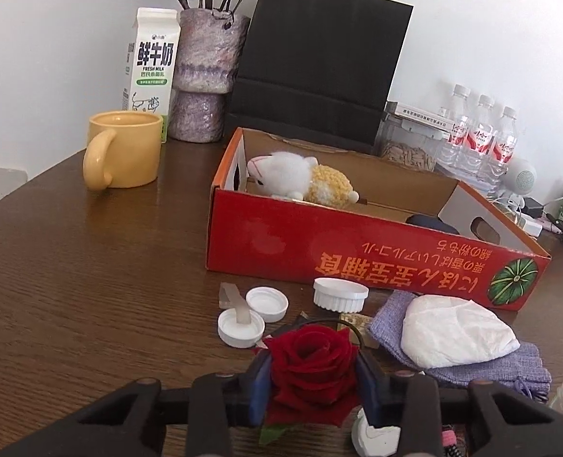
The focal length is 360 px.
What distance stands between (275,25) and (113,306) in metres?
0.507

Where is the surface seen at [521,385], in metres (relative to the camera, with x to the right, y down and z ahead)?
(0.154, 0.098, 0.178)

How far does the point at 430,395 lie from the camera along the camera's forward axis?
79mm

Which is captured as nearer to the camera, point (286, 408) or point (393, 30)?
point (286, 408)

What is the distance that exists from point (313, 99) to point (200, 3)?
0.858ft

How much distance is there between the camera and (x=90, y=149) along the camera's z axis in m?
0.329

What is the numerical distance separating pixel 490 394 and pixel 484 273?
0.251 metres

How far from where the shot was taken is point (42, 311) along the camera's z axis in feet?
0.666

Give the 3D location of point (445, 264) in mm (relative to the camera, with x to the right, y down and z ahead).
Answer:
(140, 28, 283)

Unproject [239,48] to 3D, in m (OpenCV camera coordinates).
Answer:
(-0.078, -0.314, 0.569)

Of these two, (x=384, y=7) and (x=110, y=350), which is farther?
(x=384, y=7)

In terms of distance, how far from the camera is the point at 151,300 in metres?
0.239

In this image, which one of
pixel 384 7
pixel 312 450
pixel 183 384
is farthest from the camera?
pixel 384 7

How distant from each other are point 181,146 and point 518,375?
0.567 meters

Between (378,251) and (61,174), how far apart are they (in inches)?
15.65

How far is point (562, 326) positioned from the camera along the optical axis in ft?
1.019

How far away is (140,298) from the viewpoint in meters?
0.239

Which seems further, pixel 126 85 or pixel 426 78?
pixel 426 78

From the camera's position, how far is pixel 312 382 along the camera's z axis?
12.5cm

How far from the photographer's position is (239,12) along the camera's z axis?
1.956ft

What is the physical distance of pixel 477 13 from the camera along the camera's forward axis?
1.861 ft

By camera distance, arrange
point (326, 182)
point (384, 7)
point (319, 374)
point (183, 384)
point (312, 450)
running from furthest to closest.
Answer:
point (384, 7), point (326, 182), point (183, 384), point (312, 450), point (319, 374)

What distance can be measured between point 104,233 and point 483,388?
0.318 meters
